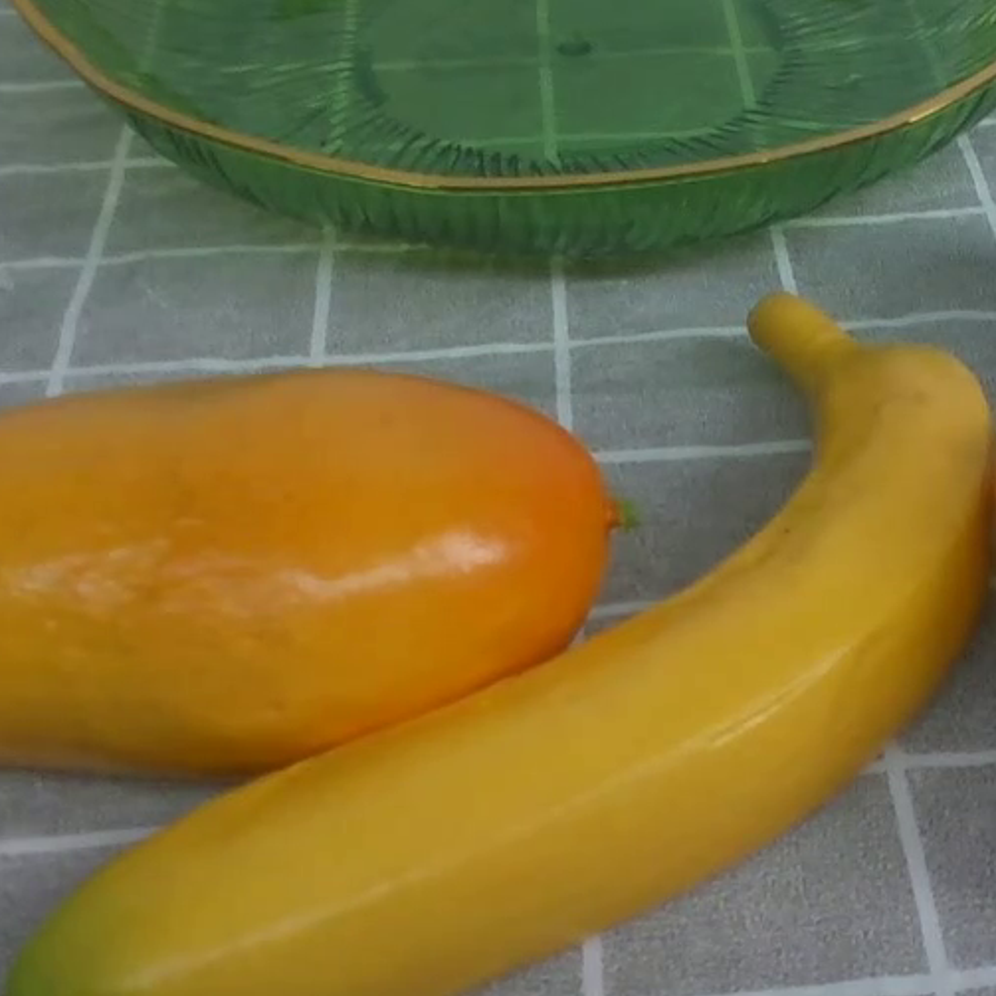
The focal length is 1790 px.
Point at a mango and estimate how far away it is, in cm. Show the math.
Location: (173, 565)
Edge pixels: (159, 384), (188, 773)
Apparent size = √((188 - 159)² + (773 - 384)²) = 390 px
Real size ≈ 5.7 cm
Depth = focal length · real size / apparent size = 1790 · 5.7 / 390 = 26.2 cm
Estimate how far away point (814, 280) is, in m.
0.379
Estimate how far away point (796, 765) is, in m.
0.250
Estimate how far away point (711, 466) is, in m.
0.332
